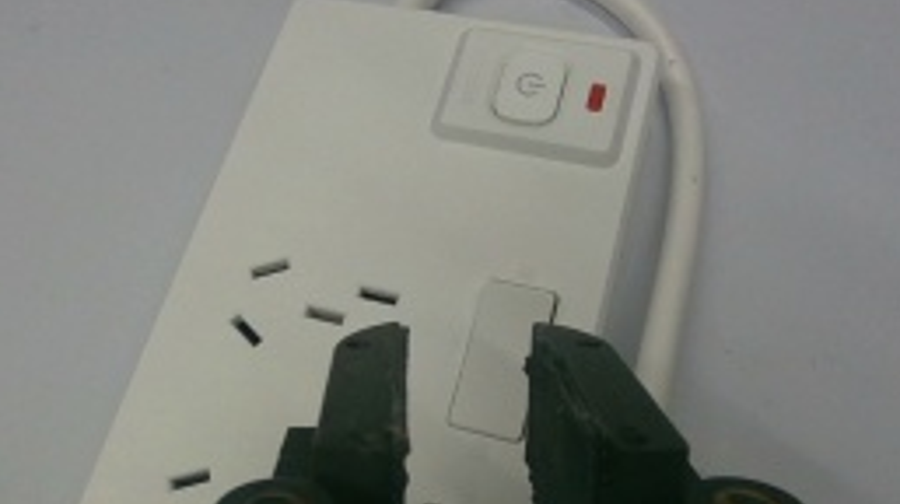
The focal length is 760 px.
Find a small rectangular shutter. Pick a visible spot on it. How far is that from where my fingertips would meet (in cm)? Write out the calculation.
Where the fingertips would meet: pixel (461, 386), depth ~ 11.2 cm
Small rectangular shutter: pixel (506, 358), depth ~ 13.7 cm
Forward = object depth - fingertip depth = 13.7 - 11.2 = 2.5 cm
Right of the fingertips ~ 1.0 cm
Down from the fingertips ~ -0.4 cm
Total distance = sqrt(forward**2 + right**2 + down**2) = sqrt(2.5**2 + 1.0**2 + (-0.4)**2) = 2.7 cm
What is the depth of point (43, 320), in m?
0.185
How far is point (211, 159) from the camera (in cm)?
19.4
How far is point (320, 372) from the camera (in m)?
0.142
